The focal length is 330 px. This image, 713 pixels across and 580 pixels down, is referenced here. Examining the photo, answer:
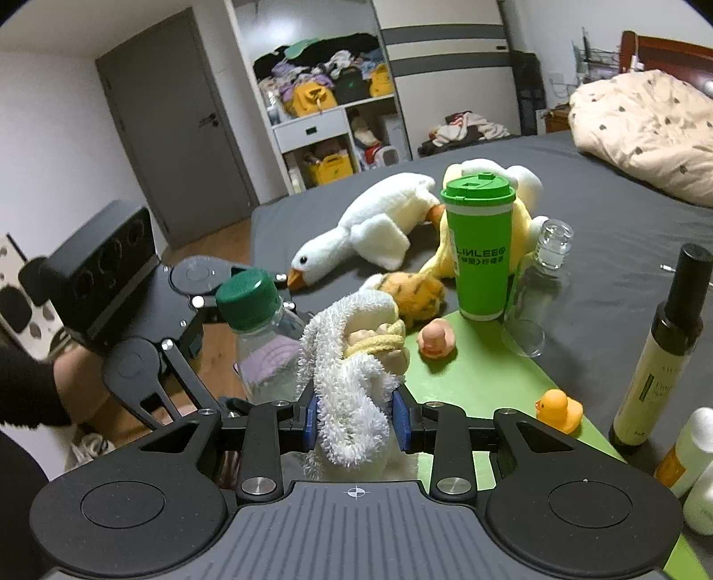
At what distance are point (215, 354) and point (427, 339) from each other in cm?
119.6

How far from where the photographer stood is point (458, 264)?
0.394m

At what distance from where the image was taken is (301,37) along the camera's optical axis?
1.900m

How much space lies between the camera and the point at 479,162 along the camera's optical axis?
1.283 feet

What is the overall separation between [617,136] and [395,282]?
0.879 metres

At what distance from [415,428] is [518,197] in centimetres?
47.5

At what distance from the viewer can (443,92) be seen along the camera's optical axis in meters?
1.988

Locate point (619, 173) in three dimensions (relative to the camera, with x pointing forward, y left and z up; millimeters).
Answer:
(701, -790, 403)

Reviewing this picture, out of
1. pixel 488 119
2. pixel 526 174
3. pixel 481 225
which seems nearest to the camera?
pixel 481 225

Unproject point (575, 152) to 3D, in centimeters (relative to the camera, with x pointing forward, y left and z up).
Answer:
(88.2, -76.9, 54.3)

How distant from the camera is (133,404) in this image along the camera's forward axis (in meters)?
0.148

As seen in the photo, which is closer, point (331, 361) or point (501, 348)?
point (331, 361)

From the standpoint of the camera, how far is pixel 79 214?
4.835 ft

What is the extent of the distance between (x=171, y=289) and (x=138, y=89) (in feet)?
9.461

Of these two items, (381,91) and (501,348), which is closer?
(501,348)

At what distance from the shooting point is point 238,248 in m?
2.261

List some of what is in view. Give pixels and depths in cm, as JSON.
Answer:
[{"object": "green mat", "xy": [481, 370], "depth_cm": 35.8}, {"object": "bunched white cloth", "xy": [352, 379], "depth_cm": 12.7}]

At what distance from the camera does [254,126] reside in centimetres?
225.0
